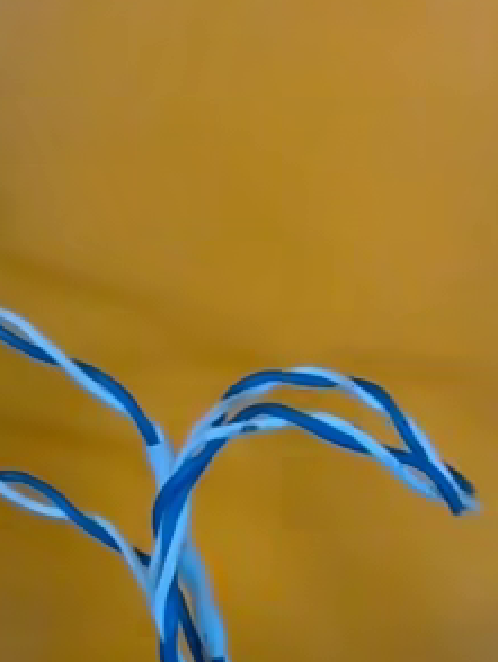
Let me know whether point (34, 179) is farther from the camera than 5 cm.

yes

What's the depth of point (258, 282) in this frame? Answer in centimetres.

10.6 cm

How far into the scene is point (140, 23), counting from the camera? Answer in centimetres.

9.8 cm

How far away from the viewer does point (298, 654) sit? Answer in centimetres.

12.1 cm

I want to know how far point (420, 408) is from the camera. Answer in centimetres.

11.0 cm

Would you say point (334, 388) lies more than 22 cm from where the camera is?

no

Distance from camera to point (255, 212): does it exceed 7 cm?

yes

